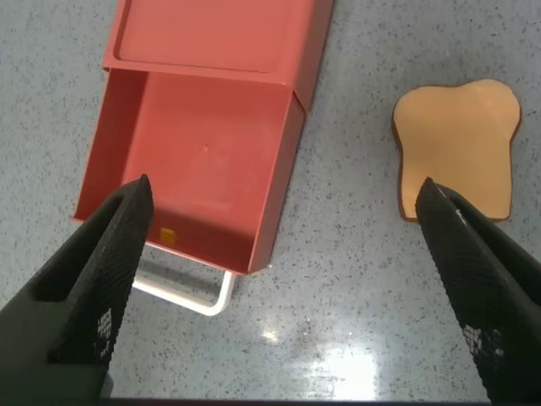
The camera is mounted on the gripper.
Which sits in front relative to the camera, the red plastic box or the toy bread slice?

The toy bread slice

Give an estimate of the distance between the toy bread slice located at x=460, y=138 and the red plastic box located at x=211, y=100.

Approximately 24.5 centimeters

